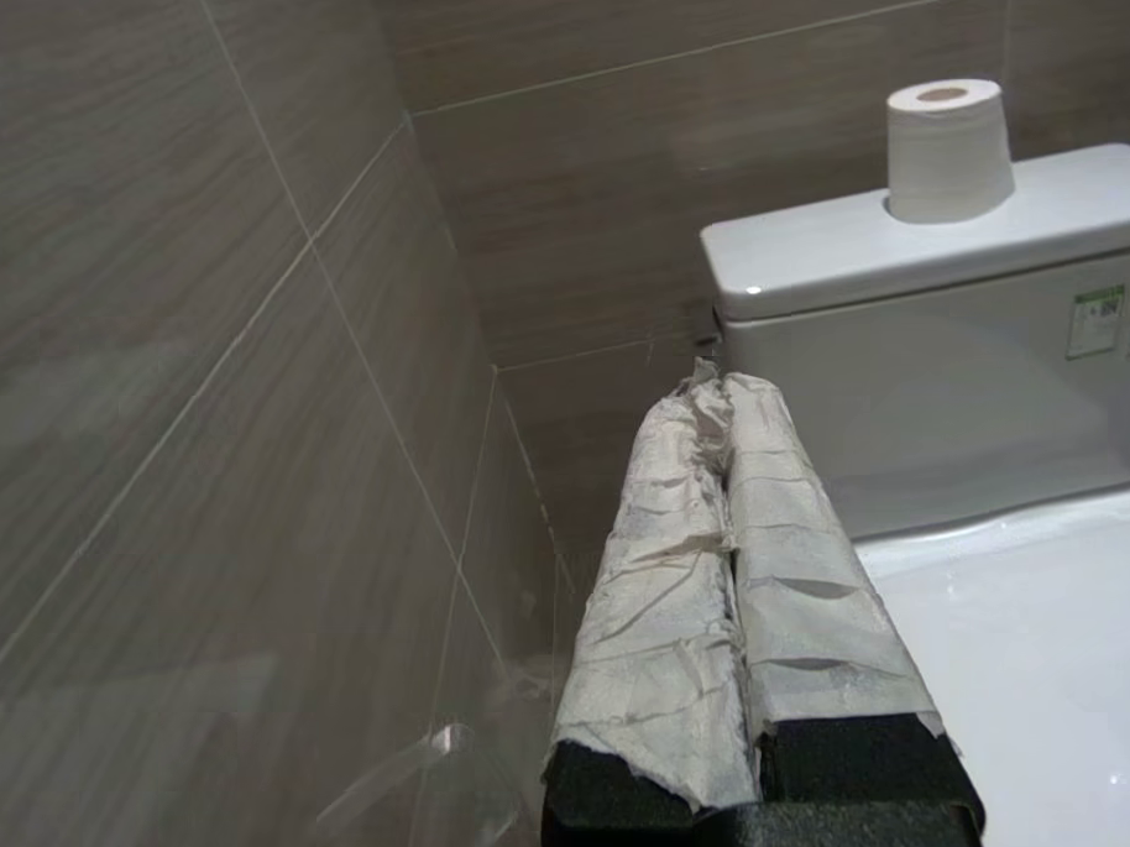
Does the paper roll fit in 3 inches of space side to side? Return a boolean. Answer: false
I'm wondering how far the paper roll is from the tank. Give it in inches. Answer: approx. 7.5 inches
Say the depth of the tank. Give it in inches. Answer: approx. 28.2 inches
